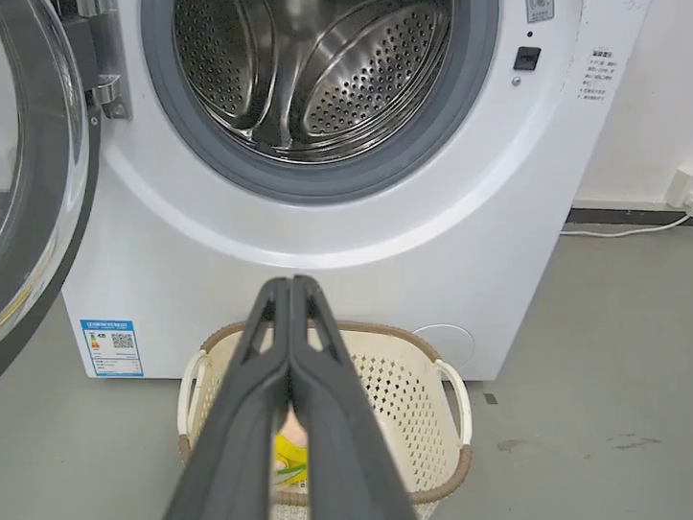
how far is the point at (7,430) from the point at (668,484) in real life
Answer in inches.
35.6 in
Which one is closer up, the point at (194,187) or the point at (644,73)?
the point at (194,187)
If I'm looking through this camera, how far away is the point at (668,484) in inches?
25.5 in
the depth at the point at (652,82) in inches?
41.8 in
Is it more than 28 in from the camera to the point at (289,245)? Answer yes or no.
no
From where this photo was taken, how far away is the point at (7,430) in inches?
23.3 in
